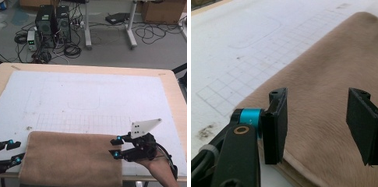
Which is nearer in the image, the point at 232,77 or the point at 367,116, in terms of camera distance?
the point at 367,116

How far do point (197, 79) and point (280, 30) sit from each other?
20.7 cm

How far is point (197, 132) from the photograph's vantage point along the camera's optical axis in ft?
0.741

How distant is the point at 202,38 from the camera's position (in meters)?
0.386

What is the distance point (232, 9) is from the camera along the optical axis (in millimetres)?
489

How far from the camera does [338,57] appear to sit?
0.289m

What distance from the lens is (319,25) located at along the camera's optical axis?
405 millimetres

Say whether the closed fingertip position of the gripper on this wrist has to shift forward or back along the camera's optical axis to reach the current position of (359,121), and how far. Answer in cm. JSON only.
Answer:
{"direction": "back", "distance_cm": 2.7}

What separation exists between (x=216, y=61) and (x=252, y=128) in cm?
28.9

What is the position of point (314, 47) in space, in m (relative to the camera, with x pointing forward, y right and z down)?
(0.301, 0.054, -0.084)

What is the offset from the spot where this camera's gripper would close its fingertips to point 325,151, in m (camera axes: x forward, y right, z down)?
(0.071, 0.024, 0.057)

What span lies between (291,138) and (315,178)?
49mm

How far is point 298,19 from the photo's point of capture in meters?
0.429

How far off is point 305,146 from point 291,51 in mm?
208

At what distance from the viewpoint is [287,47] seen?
34.5 cm

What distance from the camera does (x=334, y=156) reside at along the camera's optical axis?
0.180 meters

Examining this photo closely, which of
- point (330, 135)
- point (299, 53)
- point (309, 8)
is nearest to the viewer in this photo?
point (330, 135)

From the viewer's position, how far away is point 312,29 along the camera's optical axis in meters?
0.392

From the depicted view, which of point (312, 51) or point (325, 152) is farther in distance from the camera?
point (312, 51)

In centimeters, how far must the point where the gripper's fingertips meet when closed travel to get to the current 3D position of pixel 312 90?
13.2

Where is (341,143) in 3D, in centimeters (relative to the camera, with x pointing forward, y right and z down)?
(18.8, 6.5, 5.7)

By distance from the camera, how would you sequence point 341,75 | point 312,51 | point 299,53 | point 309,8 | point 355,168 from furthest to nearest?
1. point 309,8
2. point 299,53
3. point 312,51
4. point 341,75
5. point 355,168

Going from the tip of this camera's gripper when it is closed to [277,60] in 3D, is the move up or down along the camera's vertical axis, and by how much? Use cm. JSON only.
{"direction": "up", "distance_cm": 6.9}

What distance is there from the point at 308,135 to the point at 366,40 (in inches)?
9.72

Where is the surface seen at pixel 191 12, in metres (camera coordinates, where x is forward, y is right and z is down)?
(0.484, -0.251, -0.219)

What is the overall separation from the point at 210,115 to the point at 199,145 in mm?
43
